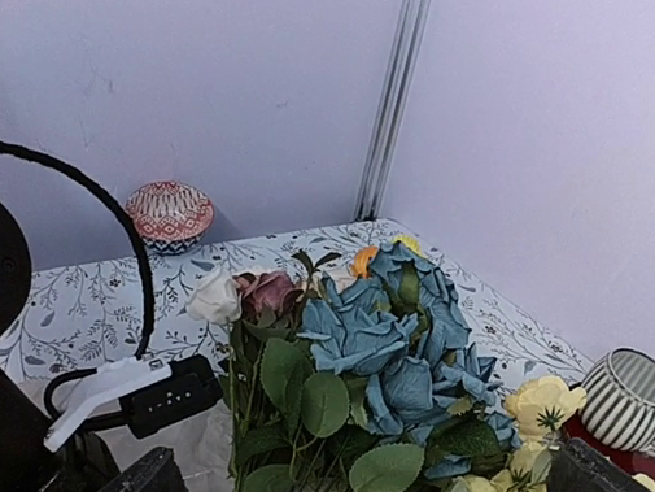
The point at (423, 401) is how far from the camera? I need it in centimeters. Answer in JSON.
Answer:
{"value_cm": 25.7}
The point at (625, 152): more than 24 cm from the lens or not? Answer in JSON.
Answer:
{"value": true}
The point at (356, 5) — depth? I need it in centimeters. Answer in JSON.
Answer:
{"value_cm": 58.7}
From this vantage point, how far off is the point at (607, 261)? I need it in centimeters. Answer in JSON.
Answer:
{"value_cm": 45.2}
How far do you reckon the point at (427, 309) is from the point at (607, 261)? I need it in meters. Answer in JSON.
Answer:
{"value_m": 0.298}
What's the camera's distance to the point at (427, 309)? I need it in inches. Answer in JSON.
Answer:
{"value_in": 12.2}
